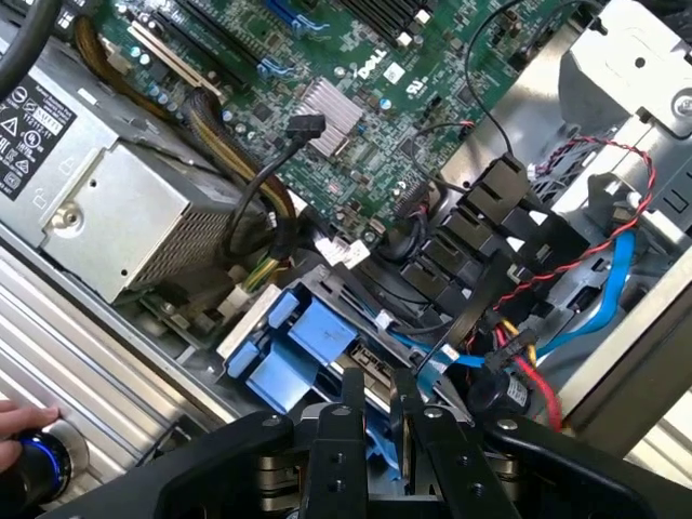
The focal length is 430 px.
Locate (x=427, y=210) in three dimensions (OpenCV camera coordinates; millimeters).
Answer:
(64, -42, 332)

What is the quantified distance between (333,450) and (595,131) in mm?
286

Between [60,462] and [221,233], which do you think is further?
[60,462]

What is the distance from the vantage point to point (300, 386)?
209 mm

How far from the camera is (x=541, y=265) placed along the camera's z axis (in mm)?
252

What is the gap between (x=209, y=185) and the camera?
0.864 feet

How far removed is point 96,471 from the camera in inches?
15.29

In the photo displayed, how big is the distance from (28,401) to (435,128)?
1.402ft

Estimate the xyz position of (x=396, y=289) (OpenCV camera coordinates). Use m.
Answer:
(0.042, 0.021, 0.354)

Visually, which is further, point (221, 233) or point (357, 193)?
point (357, 193)

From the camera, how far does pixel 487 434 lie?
102 millimetres

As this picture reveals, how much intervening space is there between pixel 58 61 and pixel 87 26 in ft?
0.144

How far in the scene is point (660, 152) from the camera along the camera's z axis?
24.7 centimetres

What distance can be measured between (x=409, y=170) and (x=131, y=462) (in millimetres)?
357

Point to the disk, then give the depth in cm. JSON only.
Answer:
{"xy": [380, 447], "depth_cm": 22.6}

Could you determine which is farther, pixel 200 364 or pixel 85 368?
pixel 85 368

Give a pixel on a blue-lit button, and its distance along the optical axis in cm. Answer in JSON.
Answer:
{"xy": [34, 460], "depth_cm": 35.0}

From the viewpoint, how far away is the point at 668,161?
0.810 ft

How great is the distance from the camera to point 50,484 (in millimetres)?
356
